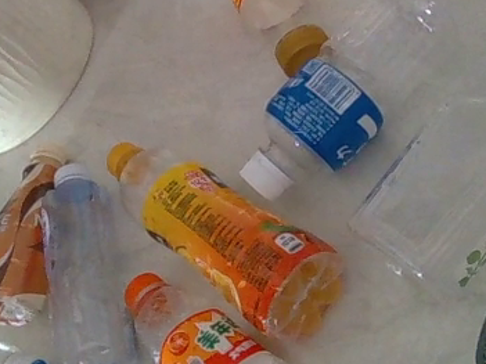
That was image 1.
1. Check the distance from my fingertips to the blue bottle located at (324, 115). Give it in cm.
25
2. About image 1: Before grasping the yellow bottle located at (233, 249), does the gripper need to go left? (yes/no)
No
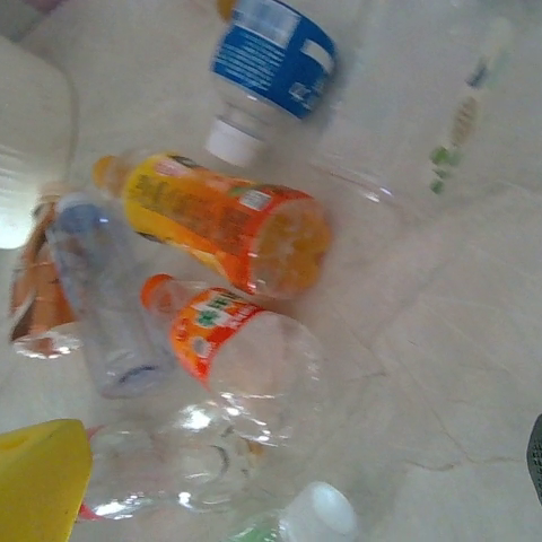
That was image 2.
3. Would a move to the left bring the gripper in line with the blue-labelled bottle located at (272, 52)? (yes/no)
Yes
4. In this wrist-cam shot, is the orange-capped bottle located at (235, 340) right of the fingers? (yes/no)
No
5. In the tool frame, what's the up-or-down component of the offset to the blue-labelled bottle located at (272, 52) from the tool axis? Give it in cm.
up: 7
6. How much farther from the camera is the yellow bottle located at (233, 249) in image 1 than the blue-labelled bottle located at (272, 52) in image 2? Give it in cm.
7
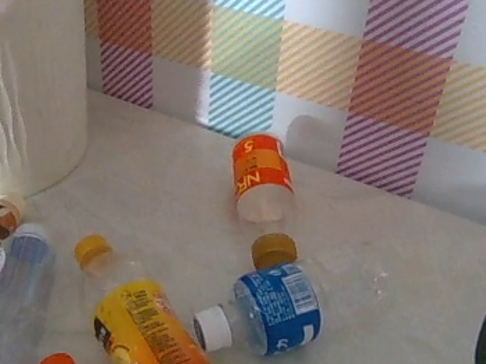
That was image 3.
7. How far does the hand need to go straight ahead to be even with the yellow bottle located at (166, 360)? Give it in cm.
19
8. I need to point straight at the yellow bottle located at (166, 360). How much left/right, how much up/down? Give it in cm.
left: 2 / down: 22
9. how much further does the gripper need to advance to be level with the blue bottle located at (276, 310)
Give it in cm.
24
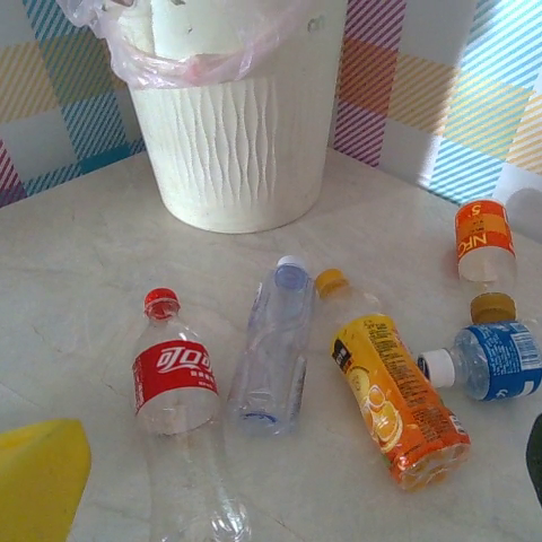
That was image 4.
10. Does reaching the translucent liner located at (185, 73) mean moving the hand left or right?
left
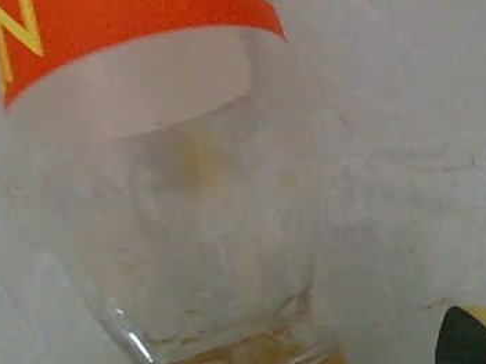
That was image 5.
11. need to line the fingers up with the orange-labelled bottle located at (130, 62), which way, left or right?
left
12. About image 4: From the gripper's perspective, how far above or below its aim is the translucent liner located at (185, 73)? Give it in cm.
up: 6
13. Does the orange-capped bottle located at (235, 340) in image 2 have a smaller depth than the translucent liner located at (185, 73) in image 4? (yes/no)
Yes
